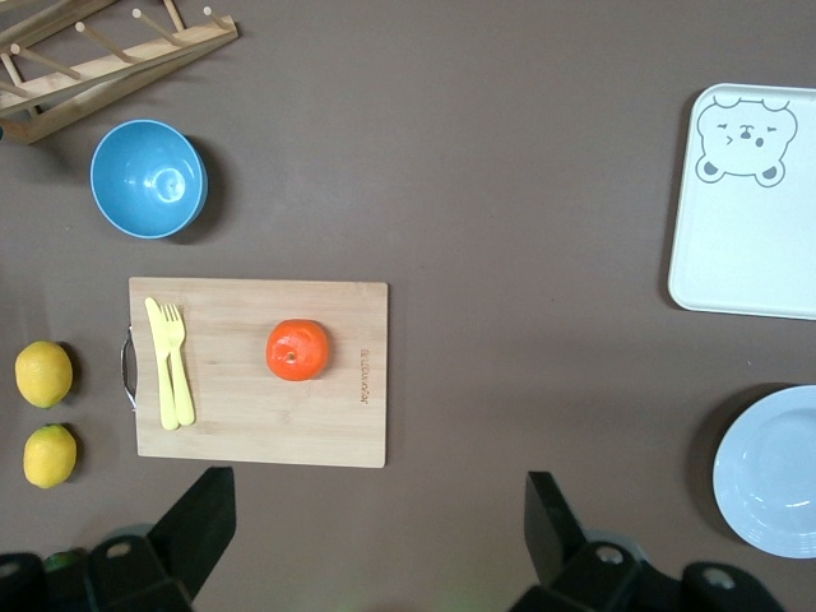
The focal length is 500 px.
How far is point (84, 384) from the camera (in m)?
0.65
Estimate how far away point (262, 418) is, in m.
0.64
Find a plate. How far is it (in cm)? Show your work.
Position in the image: (766, 455)
Opposite edges: (764, 398), (764, 550)
Size in pixels = 550 - 398 = 152 px
Real size: about 19.7 cm
Depth = focal length * real size / size in pixels = 500 * 19.7 / 152 = 64.8 cm
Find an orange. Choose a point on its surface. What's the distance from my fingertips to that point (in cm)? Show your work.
Where the fingertips would meet: at (380, 498), depth: about 16.4 cm
Orange: at (298, 341), depth: about 57.0 cm
Ahead = object depth - fingertip depth = 57.0 - 16.4 = 40.6 cm
Right of the fingertips: about -12.0 cm
Down from the fingertips: about -2.8 cm
Total distance = sqrt(ahead^2 + right^2 + down^2) = sqrt(40.6^2 + (-12.0)^2 + (-2.8)^2) = 42.4 cm
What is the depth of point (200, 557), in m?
0.13
